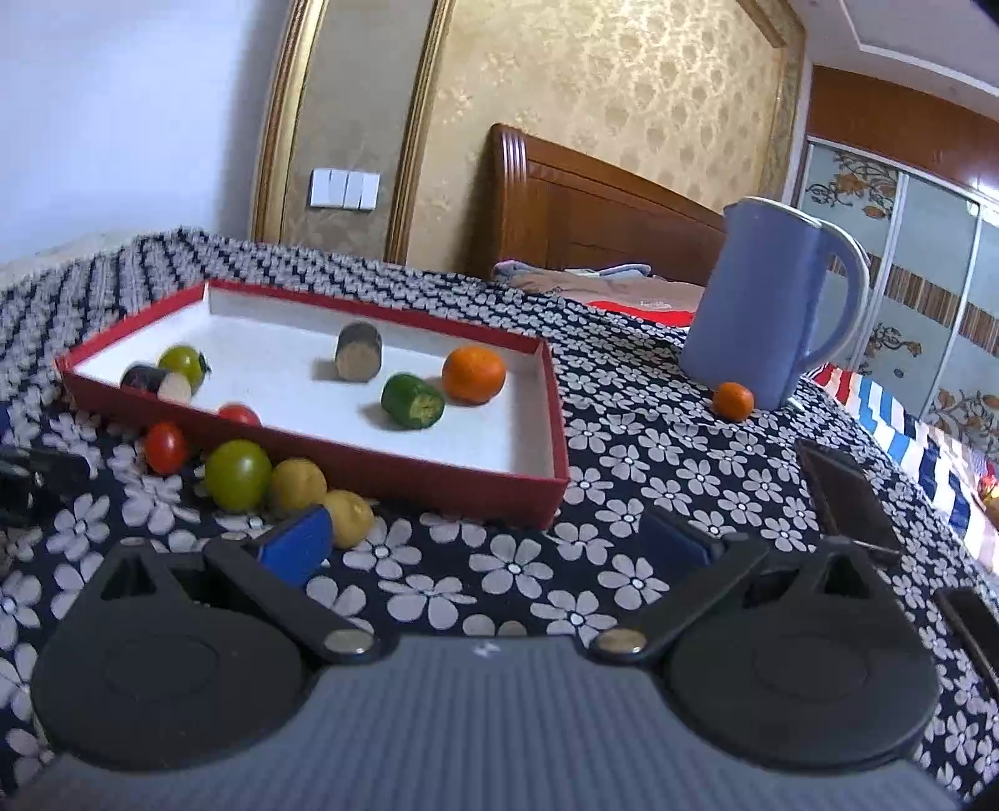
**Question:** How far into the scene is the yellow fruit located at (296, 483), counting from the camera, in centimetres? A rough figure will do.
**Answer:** 20 centimetres

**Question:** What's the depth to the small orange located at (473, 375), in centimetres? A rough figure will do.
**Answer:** 32 centimetres

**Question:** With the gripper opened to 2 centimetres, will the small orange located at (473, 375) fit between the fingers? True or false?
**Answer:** false

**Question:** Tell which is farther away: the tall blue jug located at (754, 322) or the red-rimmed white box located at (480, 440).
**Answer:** the tall blue jug

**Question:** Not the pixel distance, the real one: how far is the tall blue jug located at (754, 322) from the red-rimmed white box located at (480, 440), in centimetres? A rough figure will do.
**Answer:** 36 centimetres

